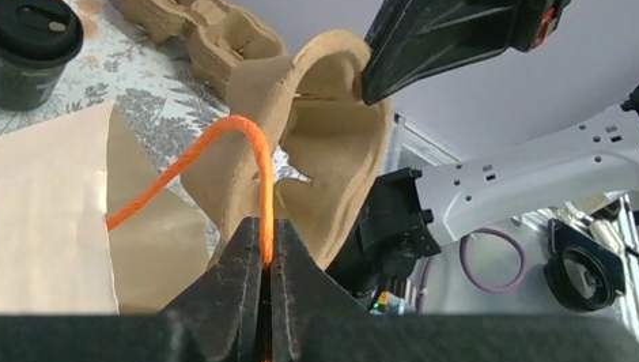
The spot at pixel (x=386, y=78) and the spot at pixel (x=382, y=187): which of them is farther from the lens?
The spot at pixel (x=382, y=187) is deeper.

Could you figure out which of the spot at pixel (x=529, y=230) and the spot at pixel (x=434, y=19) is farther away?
The spot at pixel (x=529, y=230) is the more distant one.

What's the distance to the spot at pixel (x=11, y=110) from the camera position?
It's roughly 21.7 inches from the lens.

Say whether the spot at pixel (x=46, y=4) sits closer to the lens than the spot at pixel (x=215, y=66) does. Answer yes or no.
Yes

